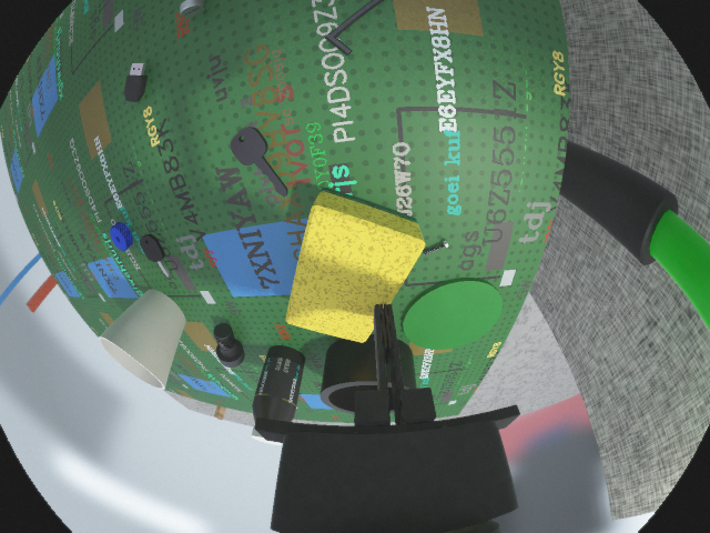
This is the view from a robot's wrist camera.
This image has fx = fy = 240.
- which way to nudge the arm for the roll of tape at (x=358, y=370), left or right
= left
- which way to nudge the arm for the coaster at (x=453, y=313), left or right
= right
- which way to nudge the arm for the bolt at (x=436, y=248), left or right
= right
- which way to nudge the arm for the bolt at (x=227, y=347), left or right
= left
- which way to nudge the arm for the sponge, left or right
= left
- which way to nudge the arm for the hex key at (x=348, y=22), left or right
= left
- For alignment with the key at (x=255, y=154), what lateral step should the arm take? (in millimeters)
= 74 left
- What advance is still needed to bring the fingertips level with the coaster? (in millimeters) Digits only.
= 30
